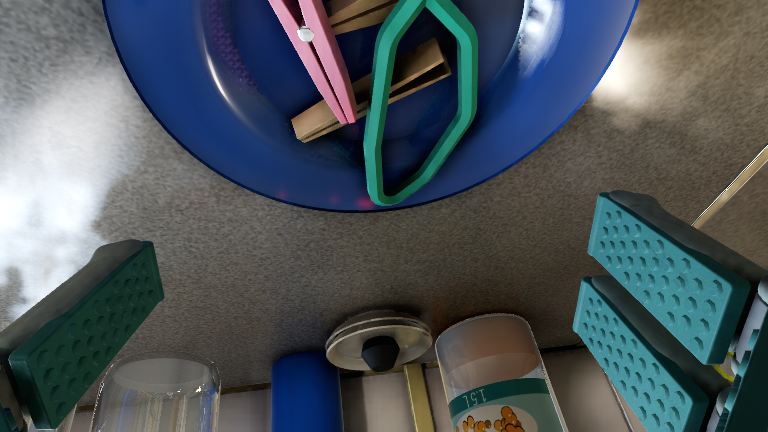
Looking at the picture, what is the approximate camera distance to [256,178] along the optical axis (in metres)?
0.21

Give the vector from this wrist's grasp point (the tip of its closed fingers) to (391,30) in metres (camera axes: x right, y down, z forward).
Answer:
(0.005, -0.079, 0.029)

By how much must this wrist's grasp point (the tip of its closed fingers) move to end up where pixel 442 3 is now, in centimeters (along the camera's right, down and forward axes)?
(2.3, -8.7, 2.6)

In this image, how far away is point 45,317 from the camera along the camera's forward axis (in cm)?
9.0

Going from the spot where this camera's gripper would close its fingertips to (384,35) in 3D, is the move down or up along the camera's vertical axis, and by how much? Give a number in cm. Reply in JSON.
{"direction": "up", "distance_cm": 7.8}

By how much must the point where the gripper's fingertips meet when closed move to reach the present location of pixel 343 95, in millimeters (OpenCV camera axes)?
(-13, -60, 44)

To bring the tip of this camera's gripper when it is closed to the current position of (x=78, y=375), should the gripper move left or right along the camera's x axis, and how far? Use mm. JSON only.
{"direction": "left", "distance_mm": 60}

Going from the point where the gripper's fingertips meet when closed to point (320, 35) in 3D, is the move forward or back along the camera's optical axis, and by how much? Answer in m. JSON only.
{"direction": "forward", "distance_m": 0.026}

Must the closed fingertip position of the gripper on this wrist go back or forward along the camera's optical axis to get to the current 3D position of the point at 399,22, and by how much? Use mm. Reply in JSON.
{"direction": "forward", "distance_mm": 27}

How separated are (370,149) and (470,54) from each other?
0.06 metres

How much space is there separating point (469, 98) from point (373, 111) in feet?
0.14

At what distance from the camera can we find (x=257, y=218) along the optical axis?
0.869 feet

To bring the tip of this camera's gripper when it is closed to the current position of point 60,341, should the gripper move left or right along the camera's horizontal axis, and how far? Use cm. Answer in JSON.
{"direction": "left", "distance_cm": 6.0}

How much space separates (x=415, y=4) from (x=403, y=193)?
0.10 meters

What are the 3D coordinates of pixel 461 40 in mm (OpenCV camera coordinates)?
(29, -66, 170)

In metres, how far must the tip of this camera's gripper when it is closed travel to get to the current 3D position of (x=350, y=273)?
0.20

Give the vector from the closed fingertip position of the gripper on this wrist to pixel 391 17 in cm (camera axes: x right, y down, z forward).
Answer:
(0.5, -8.3, 2.8)

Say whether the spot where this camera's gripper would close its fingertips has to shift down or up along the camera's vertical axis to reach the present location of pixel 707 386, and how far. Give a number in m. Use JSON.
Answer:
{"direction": "down", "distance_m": 0.021}

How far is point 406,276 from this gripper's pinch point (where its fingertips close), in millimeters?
216

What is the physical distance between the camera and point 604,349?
120 millimetres
